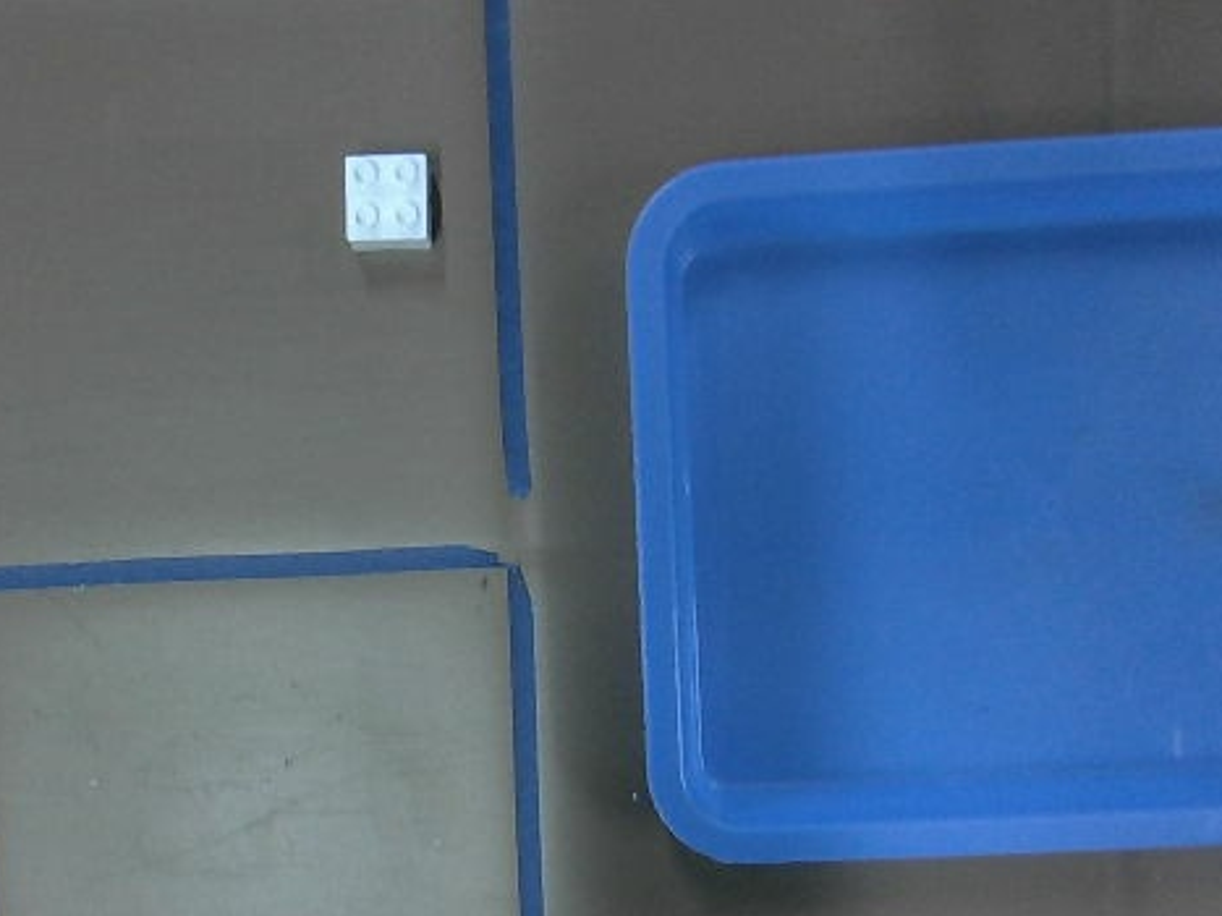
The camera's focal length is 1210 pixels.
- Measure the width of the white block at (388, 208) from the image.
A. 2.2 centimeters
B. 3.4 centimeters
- B. 3.4 centimeters
